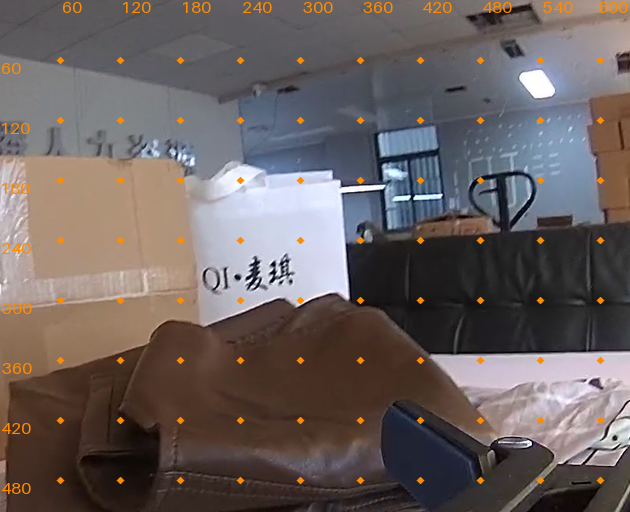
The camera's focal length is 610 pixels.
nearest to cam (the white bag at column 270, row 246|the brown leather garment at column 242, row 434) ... brown leather garment
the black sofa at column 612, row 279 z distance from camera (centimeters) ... 142.8
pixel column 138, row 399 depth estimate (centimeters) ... 27.1
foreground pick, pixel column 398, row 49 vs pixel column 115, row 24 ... pixel column 115, row 24
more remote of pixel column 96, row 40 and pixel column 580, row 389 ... pixel column 96, row 40
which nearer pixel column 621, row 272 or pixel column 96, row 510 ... pixel column 96, row 510
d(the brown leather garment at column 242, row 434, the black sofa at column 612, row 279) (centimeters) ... 142.6
